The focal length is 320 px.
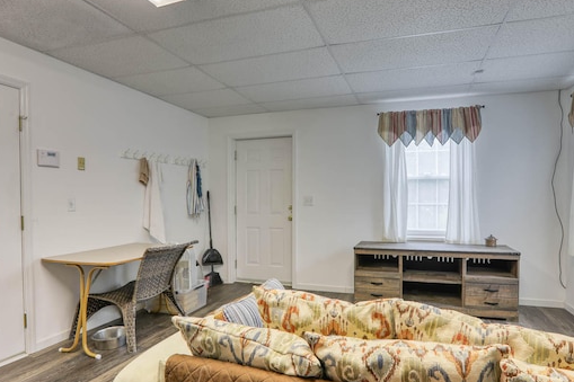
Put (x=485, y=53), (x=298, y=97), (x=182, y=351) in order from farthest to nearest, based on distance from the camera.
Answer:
(x=298, y=97), (x=485, y=53), (x=182, y=351)

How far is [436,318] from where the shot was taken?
110cm

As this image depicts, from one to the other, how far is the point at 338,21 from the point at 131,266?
3031mm

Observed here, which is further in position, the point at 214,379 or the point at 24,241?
the point at 24,241

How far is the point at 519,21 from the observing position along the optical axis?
6.74 ft

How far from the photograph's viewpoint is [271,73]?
3.04 meters

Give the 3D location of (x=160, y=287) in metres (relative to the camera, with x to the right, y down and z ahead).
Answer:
(-1.11, 0.87, 2.86)

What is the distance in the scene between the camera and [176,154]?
13.5ft

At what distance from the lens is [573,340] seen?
2.96 ft

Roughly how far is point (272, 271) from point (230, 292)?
630mm

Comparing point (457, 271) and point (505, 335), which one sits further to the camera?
point (457, 271)

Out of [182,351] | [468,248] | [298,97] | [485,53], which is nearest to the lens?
[182,351]

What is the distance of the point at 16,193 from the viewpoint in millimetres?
2548

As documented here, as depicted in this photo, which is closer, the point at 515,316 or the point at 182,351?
the point at 182,351

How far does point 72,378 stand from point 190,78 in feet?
8.56

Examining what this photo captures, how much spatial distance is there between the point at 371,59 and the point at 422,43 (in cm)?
43

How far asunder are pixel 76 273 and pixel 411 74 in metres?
3.54

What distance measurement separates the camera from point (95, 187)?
10.2 feet

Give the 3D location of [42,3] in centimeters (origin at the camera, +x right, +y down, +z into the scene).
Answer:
(-146, -112, 207)

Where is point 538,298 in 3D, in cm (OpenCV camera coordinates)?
(278, 118, 324)

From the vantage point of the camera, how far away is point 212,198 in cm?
465

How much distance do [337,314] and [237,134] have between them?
3.63m

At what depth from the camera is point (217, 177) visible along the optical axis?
463 centimetres
